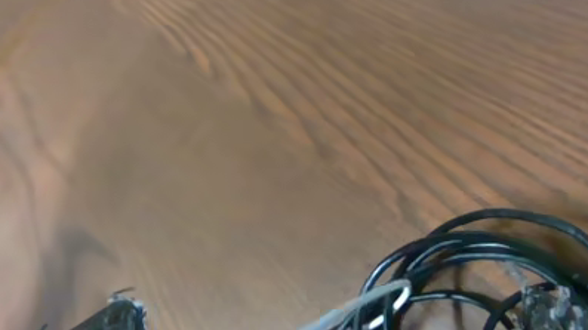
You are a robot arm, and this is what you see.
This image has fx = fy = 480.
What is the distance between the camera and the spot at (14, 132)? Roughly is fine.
671 millimeters
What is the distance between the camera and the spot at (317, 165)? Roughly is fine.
347 millimeters
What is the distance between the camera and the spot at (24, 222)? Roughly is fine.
554 millimeters
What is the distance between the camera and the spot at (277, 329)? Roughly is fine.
310 millimeters
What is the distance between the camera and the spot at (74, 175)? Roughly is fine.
534 millimeters
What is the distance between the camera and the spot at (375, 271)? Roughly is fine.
264 millimeters
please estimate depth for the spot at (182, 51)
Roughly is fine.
512 millimeters
